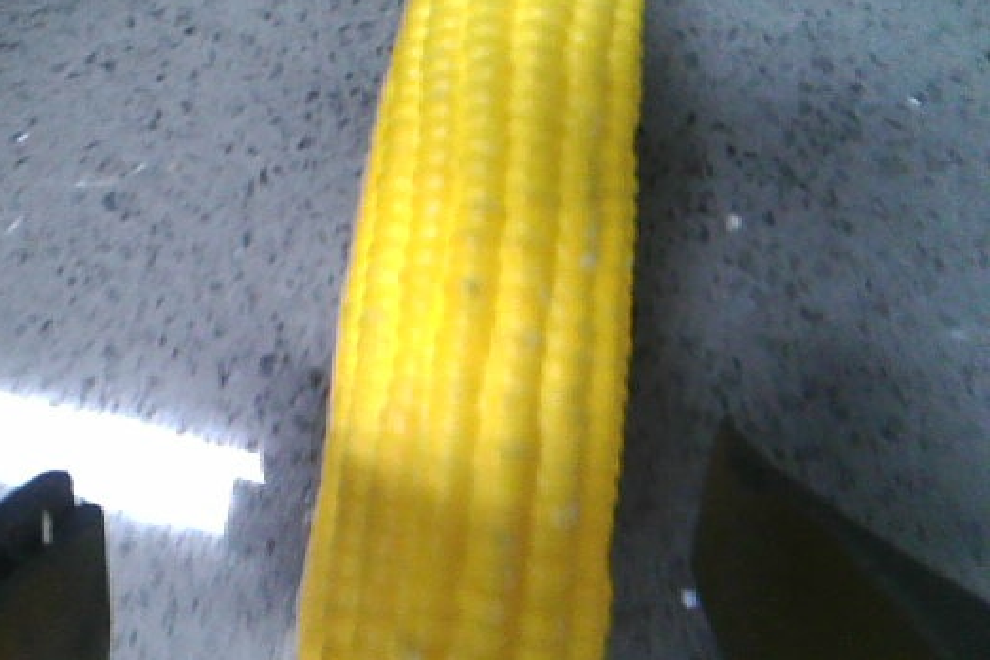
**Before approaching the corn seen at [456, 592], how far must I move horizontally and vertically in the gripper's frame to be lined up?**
Right 0.008 meters / down 0.021 meters.

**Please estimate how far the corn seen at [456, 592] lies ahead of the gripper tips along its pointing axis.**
Approx. 0.015 meters.

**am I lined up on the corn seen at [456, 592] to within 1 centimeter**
Nope

